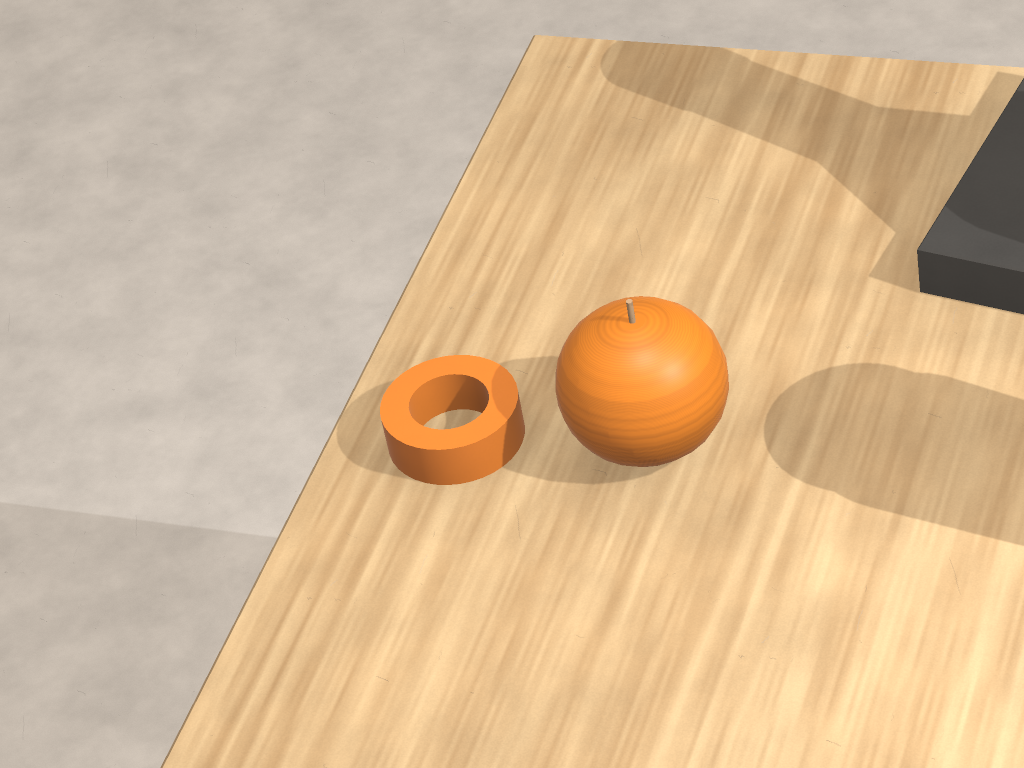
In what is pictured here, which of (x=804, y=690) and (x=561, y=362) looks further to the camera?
(x=561, y=362)

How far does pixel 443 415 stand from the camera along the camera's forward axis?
1.197 metres

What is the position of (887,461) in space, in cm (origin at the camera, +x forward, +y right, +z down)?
(114.0, 14.3, 3.0)

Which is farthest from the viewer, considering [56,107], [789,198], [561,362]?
[56,107]

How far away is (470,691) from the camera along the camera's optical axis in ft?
3.553

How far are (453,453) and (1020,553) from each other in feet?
0.722

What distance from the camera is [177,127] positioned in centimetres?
282.8

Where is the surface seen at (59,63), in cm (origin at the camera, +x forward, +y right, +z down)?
(293.8, -44.5, -31.5)

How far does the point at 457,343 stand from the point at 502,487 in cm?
9.1

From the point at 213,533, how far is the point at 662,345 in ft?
4.345

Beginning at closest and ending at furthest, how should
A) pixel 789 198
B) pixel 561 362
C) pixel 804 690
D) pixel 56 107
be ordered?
pixel 804 690 → pixel 561 362 → pixel 789 198 → pixel 56 107

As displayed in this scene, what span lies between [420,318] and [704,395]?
166 millimetres

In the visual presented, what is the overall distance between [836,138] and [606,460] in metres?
0.226

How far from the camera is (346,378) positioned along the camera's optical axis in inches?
99.27

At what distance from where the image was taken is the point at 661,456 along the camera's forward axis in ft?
3.713

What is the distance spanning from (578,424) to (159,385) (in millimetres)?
1455

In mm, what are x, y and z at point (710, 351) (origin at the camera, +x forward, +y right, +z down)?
(1130, 75, -12)

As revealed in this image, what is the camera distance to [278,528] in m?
2.397

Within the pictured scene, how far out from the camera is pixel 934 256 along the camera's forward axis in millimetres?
1192

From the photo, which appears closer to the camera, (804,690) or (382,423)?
(804,690)

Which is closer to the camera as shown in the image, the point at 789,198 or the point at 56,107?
the point at 789,198

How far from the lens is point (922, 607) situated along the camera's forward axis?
3.547ft

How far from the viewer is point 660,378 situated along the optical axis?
1.116 meters
